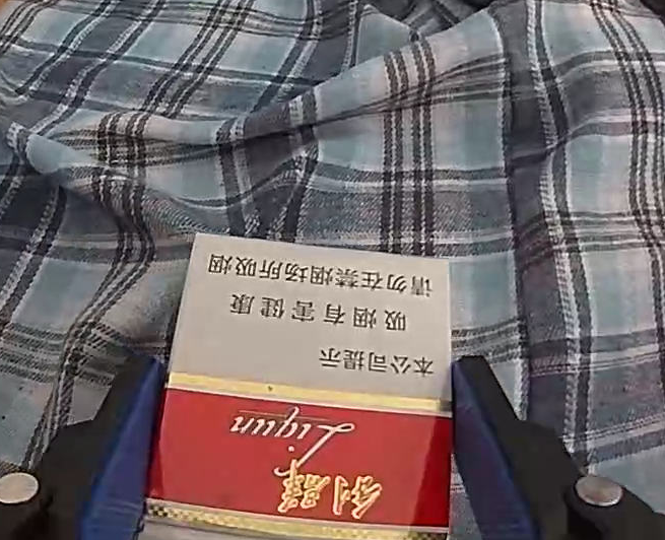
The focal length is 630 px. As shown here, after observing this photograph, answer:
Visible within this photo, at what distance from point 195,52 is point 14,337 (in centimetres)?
14.1

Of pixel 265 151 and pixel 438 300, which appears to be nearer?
pixel 438 300

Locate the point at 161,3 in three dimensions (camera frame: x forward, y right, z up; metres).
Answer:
(0.265, -0.079, 0.124)

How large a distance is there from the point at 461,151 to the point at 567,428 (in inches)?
4.07

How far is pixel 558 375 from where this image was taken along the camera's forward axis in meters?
0.16

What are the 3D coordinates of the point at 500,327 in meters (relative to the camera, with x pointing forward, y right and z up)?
(0.174, 0.048, -0.017)

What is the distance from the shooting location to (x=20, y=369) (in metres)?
0.16

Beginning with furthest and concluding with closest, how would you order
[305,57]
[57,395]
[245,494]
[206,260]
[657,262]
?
1. [305,57]
2. [657,262]
3. [57,395]
4. [206,260]
5. [245,494]

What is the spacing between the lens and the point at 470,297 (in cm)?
18.1

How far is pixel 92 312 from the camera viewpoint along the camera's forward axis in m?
0.17

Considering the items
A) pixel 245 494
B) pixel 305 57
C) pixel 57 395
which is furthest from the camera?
pixel 305 57

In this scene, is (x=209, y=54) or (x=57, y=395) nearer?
(x=57, y=395)

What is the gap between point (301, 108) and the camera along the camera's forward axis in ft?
0.64

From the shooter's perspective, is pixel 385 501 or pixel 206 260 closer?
pixel 385 501

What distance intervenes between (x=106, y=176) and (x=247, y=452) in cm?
10.4

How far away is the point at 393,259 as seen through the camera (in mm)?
130

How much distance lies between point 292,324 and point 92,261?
0.302 feet

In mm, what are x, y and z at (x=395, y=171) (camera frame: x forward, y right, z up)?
(210, 22, 33)

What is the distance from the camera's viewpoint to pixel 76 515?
73 millimetres

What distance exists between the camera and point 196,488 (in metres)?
0.10

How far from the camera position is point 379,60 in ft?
0.65

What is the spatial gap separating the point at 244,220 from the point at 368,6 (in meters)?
0.12

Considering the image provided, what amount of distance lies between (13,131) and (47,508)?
0.15m
